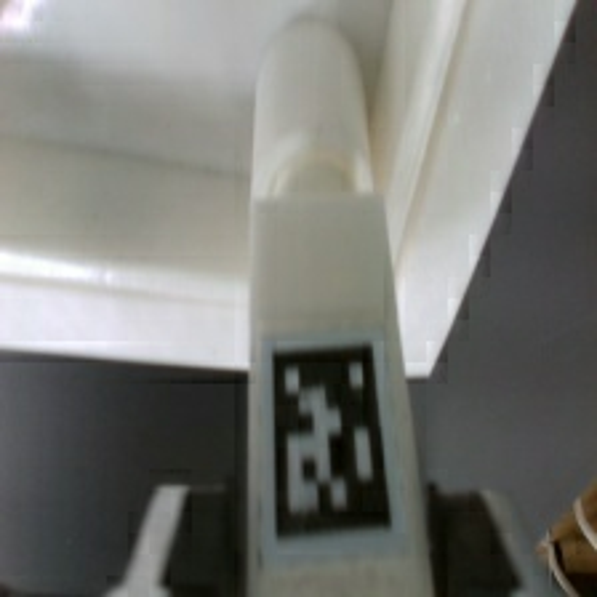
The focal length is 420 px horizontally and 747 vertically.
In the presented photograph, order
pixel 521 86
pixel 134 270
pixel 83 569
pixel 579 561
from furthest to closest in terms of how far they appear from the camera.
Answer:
1. pixel 579 561
2. pixel 83 569
3. pixel 134 270
4. pixel 521 86

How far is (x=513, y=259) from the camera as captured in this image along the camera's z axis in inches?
6.47

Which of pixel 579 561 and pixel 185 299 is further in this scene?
pixel 579 561

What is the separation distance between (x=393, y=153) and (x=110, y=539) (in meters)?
0.27

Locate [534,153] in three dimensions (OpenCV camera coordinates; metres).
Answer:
(0.077, -0.026, 0.140)

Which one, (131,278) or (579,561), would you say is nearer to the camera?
(131,278)

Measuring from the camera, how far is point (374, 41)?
118mm

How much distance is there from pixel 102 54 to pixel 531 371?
193mm

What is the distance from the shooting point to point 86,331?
133mm

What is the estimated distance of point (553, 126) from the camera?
0.14m

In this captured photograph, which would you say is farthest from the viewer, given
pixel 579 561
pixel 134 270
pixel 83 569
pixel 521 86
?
pixel 579 561

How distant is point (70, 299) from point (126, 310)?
0.053ft

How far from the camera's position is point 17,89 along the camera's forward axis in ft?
0.41

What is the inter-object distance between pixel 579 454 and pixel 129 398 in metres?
0.25

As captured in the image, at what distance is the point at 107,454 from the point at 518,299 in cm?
21.3

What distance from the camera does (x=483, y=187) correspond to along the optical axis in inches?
4.19

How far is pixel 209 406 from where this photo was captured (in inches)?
8.37

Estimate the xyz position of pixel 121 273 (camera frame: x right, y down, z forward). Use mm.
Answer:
(-53, -3, 124)

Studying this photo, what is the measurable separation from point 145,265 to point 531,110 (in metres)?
0.10

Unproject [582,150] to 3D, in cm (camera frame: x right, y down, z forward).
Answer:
(9.3, -2.7, 14.0)

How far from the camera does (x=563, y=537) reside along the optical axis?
213.7 centimetres

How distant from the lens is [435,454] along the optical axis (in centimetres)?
23.9

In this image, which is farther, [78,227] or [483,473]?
[483,473]
